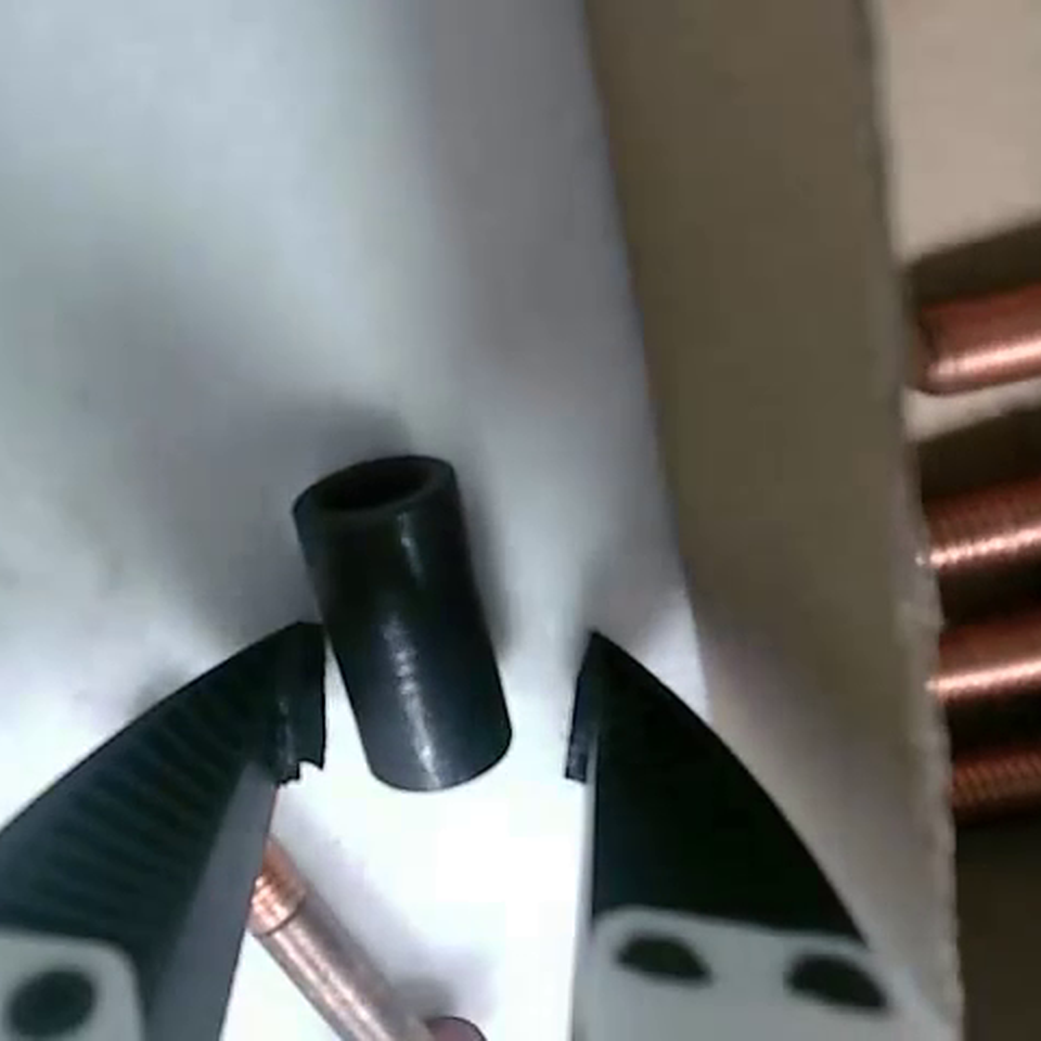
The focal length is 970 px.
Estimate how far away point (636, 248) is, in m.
0.112
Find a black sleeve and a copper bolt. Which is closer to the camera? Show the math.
Black sleeve: pixel (406, 617), depth ≈ 11.6 cm
Copper bolt: pixel (324, 944), depth ≈ 14.1 cm
Depths: 11.6 < 14.1
Closer to the camera: black sleeve
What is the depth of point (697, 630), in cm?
13.5
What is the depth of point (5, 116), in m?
0.103
